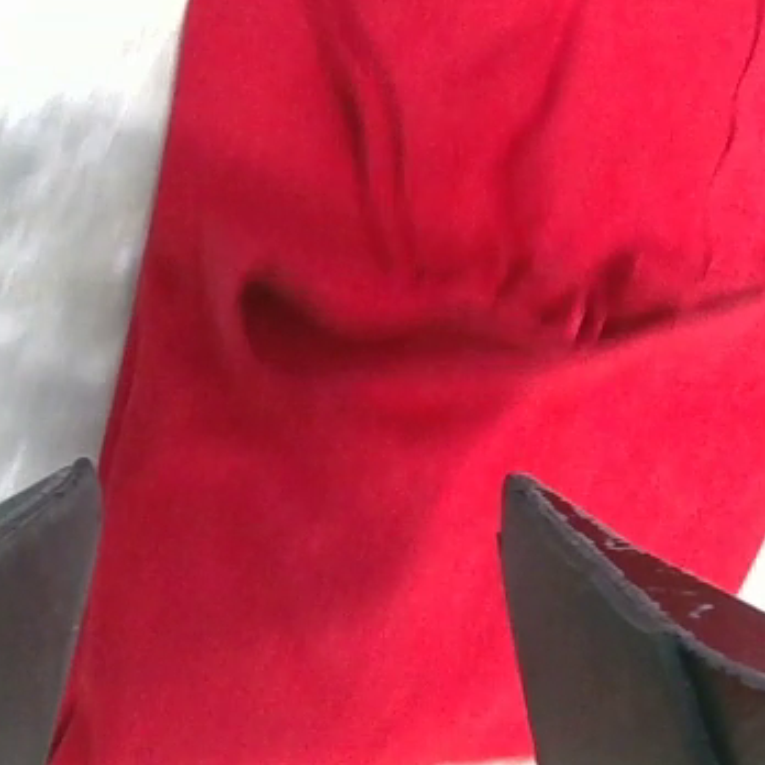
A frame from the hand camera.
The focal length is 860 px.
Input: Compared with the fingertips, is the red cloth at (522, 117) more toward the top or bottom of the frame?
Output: top
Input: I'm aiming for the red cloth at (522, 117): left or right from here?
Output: right
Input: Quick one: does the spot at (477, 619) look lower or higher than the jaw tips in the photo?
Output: lower
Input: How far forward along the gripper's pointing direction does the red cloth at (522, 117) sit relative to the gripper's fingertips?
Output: 5.2 inches
